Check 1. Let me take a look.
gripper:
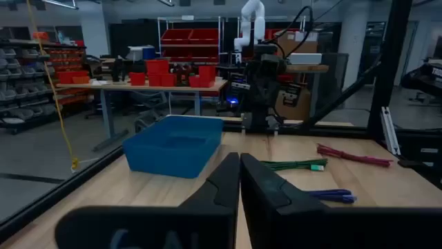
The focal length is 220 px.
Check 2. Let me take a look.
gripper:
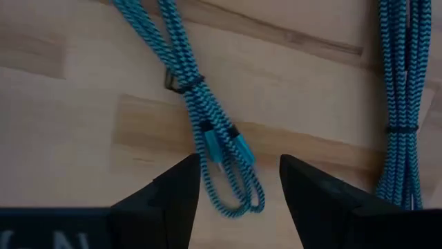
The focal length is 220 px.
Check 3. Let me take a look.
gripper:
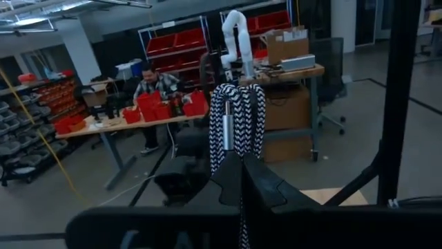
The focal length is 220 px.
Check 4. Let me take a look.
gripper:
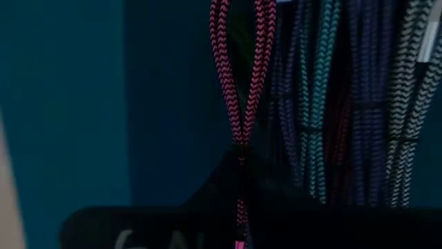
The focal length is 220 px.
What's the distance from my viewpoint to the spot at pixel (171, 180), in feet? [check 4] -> 0.5 ft
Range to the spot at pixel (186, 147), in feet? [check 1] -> 2.2 ft
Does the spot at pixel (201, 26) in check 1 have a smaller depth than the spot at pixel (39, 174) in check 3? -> No
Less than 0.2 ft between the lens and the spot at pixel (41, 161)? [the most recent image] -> No
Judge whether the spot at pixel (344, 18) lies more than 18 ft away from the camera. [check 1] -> No
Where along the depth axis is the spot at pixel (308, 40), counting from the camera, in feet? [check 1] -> 8.5 ft
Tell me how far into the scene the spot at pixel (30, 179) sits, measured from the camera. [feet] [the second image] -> 0.4 ft
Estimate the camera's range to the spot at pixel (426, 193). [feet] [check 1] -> 1.4 ft
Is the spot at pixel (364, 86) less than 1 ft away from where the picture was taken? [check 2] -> Yes
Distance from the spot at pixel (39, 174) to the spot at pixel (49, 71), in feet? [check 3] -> 7.6 ft
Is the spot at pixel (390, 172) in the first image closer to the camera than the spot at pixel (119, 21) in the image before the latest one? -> Yes
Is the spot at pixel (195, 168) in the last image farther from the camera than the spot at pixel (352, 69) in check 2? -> Yes
